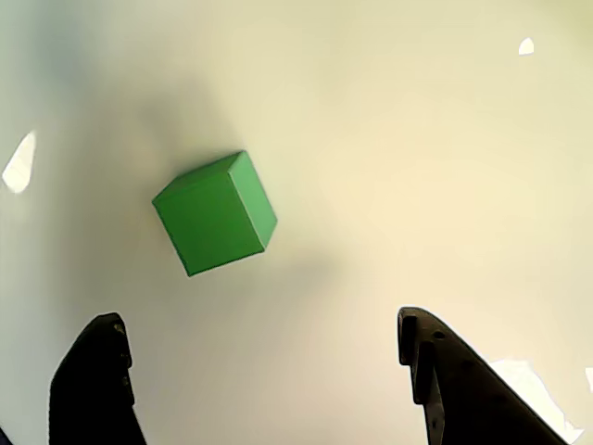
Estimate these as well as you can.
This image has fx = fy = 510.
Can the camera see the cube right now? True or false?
true
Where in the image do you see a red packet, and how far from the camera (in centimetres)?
I'd need a view that shows the red packet, and this one doesn't.
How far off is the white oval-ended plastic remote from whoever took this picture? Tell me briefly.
This photo doesn't show any white oval-ended plastic remote.
